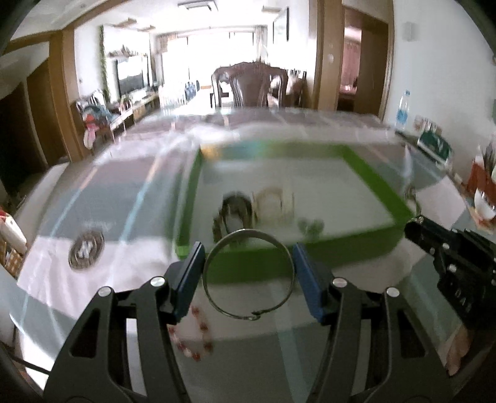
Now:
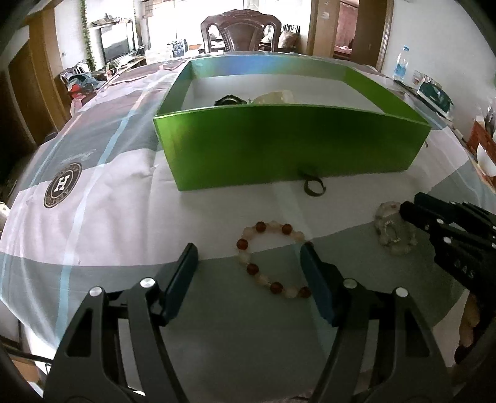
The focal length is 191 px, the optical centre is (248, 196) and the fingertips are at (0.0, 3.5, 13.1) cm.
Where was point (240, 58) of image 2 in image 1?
[245, 144]
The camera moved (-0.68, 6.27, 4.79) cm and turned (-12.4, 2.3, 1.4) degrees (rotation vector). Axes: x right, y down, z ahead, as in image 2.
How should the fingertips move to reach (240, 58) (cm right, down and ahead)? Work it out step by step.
Match in image 1: (245, 144)
Lens distortion: too large to triangulate
Estimated depth ~ 23.7 cm
Right of the camera ~ -1.2 cm
Down from the camera ~ -21.2 cm
From the fingertips = (right, down, depth) - fingertips = (-1.2, -21.2, 23.7) - (0.0, 3.5, 13.1) = (-1.2, -24.7, 10.6) cm
Between the fingers? no
